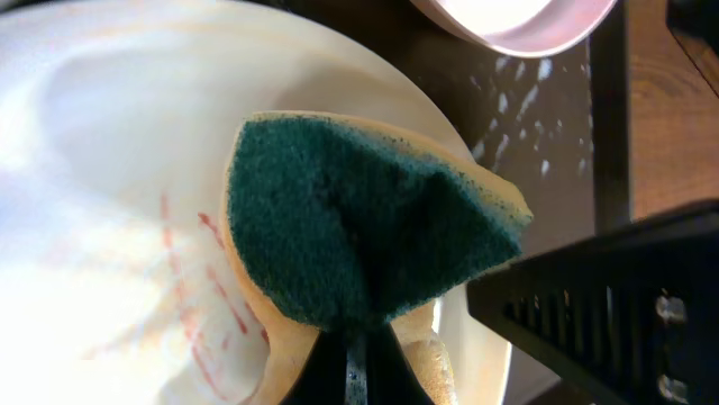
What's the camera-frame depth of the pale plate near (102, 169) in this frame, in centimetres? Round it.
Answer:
10 centimetres
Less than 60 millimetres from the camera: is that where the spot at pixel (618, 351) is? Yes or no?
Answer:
No
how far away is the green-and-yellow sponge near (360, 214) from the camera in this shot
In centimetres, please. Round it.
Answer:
9 centimetres
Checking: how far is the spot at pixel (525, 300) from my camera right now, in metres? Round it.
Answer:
0.13 metres
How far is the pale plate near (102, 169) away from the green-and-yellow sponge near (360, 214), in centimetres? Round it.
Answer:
7 centimetres
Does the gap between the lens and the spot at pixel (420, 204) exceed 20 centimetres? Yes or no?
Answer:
No
